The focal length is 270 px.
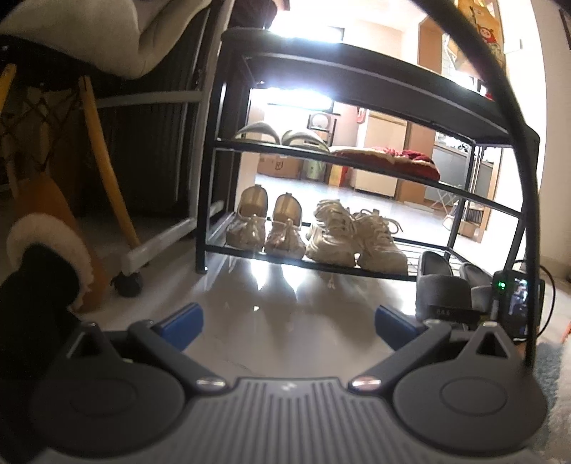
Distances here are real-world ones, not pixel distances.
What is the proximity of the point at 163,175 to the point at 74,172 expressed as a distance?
35.3 cm

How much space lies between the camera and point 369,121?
2549mm

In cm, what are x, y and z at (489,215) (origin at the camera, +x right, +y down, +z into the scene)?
(119.3, -17.6, 124.1)

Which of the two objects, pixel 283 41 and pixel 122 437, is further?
pixel 283 41

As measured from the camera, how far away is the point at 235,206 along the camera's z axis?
774mm

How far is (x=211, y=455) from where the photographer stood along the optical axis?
36 millimetres

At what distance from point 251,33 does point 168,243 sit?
16.67 inches

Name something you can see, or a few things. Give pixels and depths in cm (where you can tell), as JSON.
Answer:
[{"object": "black cable", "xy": [503, 106]}, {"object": "fur-trimmed boot", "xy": [50, 250]}, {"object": "black metal shoe rack", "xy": [357, 160], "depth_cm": 47.2}, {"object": "castor", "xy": [128, 283], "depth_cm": 37.1}]

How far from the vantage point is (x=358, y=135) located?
292.4cm

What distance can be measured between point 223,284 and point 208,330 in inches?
5.61

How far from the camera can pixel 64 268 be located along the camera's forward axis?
0.889 ft

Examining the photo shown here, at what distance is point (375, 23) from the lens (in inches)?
96.82

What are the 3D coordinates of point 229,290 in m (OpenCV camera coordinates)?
(-0.105, 0.083, 0.466)

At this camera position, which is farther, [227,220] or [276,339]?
[227,220]

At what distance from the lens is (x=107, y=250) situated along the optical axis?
506 mm

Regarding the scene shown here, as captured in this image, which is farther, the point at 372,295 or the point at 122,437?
the point at 372,295

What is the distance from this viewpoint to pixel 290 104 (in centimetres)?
294.3

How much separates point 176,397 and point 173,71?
2.281 feet
